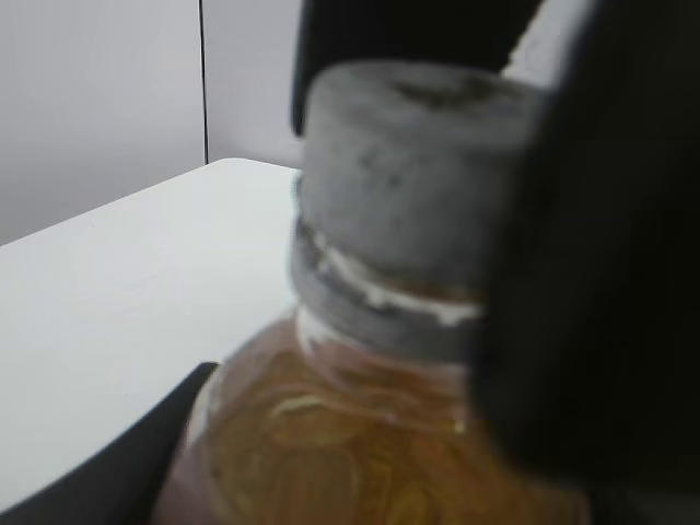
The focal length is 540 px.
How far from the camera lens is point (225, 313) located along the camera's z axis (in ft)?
1.348

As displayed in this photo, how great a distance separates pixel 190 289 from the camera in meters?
0.437

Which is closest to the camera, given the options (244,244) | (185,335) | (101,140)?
(185,335)

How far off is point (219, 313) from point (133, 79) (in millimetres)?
419

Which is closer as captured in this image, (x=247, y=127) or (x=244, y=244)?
(x=244, y=244)

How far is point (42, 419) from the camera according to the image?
0.296 meters

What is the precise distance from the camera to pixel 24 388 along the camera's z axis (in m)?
0.316

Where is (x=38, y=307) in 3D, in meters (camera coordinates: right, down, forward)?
(-0.224, 0.046, 0.392)

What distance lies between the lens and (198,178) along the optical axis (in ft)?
2.242

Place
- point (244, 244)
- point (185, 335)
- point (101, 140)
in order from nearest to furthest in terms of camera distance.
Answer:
point (185, 335)
point (244, 244)
point (101, 140)

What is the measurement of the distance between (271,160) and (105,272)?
395 millimetres

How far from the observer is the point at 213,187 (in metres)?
0.660

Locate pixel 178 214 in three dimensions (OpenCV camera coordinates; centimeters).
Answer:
(-18.1, -3.1, 57.0)

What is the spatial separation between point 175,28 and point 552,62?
481 millimetres

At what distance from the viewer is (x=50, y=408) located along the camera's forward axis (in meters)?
0.304

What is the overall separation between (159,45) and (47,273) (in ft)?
1.291

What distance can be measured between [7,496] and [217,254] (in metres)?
0.274

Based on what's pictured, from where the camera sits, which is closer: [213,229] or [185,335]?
[185,335]

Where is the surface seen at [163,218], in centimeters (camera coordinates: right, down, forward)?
(-19.3, -2.7, 56.0)

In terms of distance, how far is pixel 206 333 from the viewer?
385 millimetres

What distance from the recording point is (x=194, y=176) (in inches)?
27.02

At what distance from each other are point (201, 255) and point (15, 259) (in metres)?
0.148

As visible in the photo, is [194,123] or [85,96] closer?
[85,96]
